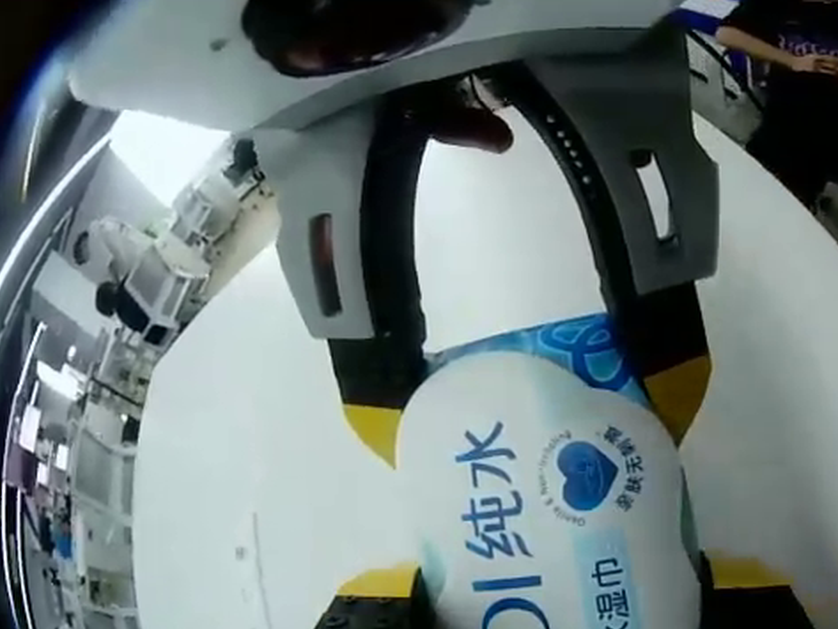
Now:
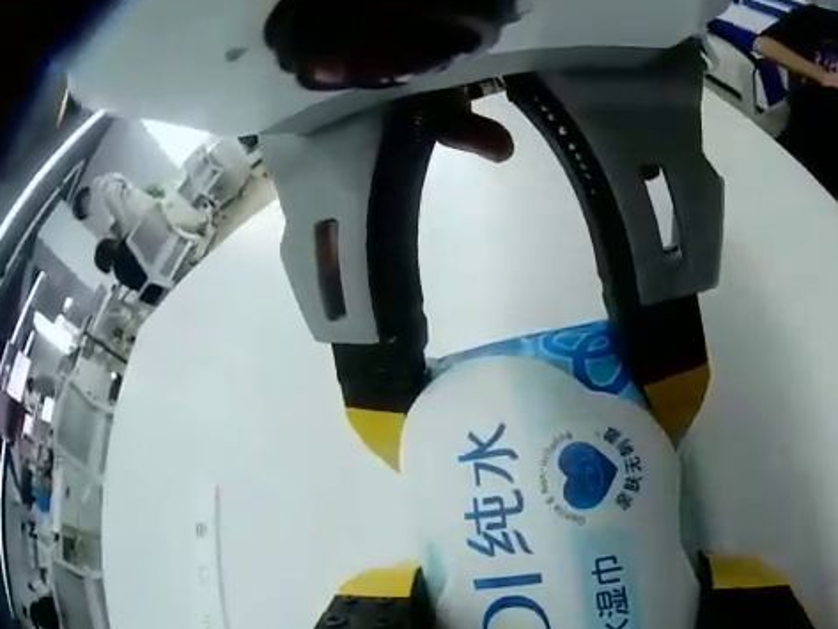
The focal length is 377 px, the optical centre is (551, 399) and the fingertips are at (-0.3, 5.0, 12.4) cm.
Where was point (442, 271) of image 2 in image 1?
[440, 276]
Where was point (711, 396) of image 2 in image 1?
[710, 391]
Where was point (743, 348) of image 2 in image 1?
[736, 344]
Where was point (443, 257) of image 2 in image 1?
[441, 262]
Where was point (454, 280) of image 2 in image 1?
[452, 283]
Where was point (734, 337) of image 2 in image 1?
[727, 330]
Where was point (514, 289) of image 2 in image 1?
[512, 289]
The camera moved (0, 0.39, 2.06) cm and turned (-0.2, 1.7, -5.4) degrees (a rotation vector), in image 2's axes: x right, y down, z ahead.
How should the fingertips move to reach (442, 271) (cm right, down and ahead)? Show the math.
Same point in image 1: (440, 276)
Lens distortion: too large to triangulate
Depth ≈ 24.5 cm
Right of the camera ≈ -7.7 cm
Down from the camera ≈ -8.9 cm
Offset = (right, down, depth) − fingertips = (-7.7, -8.9, 24.5) − (-0.3, 5.0, 12.4) = (-7.4, -13.9, 12.1) cm
Is that point where the fingertips would close? no
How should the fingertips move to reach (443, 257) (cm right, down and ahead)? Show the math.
Same point in image 1: (441, 262)
Lens distortion: too large to triangulate
Depth ≈ 25.1 cm
Right of the camera ≈ -7.8 cm
Down from the camera ≈ -10.3 cm
Offset = (right, down, depth) − fingertips = (-7.8, -10.3, 25.1) − (-0.3, 5.0, 12.4) = (-7.5, -15.3, 12.7) cm
Is that point where the fingertips would close? no
